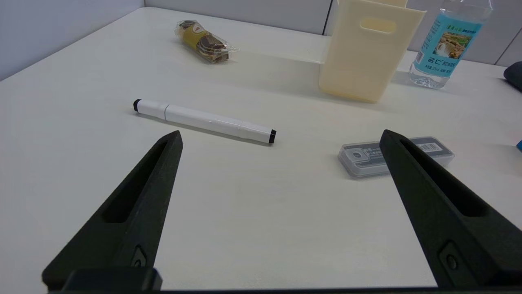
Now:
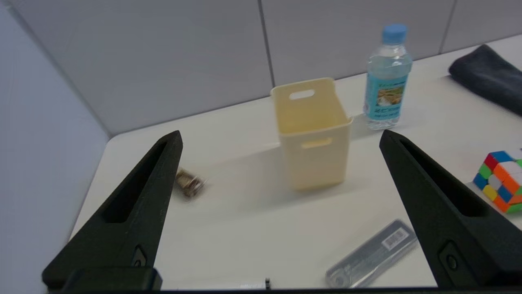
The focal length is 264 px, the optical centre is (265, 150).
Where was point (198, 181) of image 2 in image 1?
[225, 47]
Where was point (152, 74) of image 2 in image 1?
out of view
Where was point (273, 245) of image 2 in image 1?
[286, 117]
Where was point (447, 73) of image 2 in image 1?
[503, 77]
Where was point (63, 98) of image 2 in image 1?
out of view
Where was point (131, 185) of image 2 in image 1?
on the gripper
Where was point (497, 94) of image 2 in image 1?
out of view
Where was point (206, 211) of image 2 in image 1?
[223, 75]
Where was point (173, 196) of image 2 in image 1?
[192, 56]
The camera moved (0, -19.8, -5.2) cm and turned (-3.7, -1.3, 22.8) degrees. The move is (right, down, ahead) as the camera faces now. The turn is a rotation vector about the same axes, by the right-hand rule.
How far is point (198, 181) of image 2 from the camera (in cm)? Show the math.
In image 1: (225, 47)
Lens distortion: small
Without the rotation = (225, 47) rotated by (3.7, 1.3, -22.8) degrees = (189, 51)
Parallax in y = 51 - 181 = -130 px
Pixels from centre = 51 - 150 = -99 px
Depth = (focal length * move down - pixels from centre * move ahead) / parallax = (264 * (-19.8) - (-99) * (-5.2)) / (-130) = (-5227.2 - 514.8) / (-130) = -5742 / (-130) = 44.2 cm
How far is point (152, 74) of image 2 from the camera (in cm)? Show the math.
In image 1: out of view, so can't triangulate
Depth ≈ 54.0 cm
